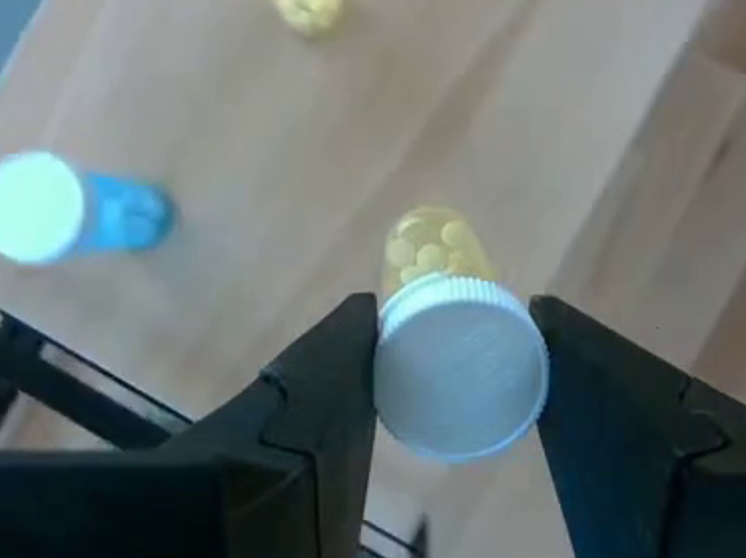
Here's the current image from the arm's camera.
the blue bottle at [64, 210] left/right from fingers: 9.2 centimetres left
wrist frame vert delta from the tool axis to the blue bottle at [64, 210]: 0.4 centimetres up
range to the blue bottle at [64, 210]: 15.4 centimetres
